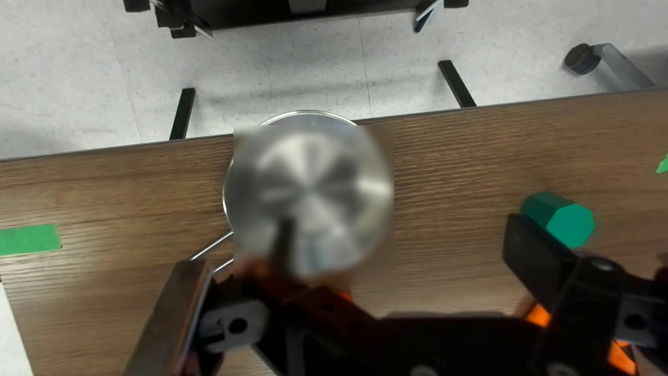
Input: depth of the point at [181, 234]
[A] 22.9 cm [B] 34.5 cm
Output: B
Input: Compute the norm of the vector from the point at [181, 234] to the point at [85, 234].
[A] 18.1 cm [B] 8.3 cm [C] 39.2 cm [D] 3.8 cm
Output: B
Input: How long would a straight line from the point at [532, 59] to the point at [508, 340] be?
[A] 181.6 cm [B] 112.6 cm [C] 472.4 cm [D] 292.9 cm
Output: B
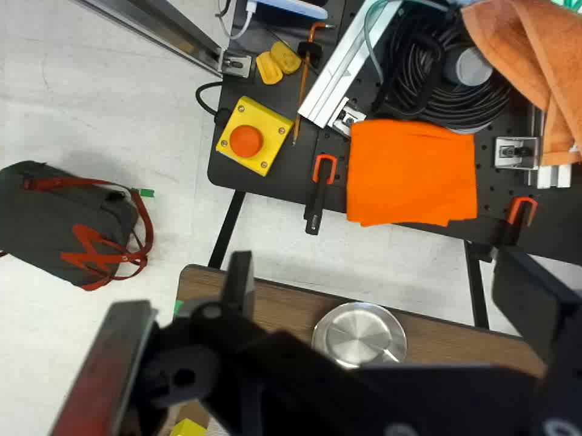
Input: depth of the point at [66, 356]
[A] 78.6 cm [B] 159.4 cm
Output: B
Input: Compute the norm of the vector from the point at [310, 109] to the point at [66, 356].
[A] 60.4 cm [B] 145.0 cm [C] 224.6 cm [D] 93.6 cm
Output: B
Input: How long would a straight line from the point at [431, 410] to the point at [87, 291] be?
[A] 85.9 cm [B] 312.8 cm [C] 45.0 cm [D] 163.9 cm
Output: D
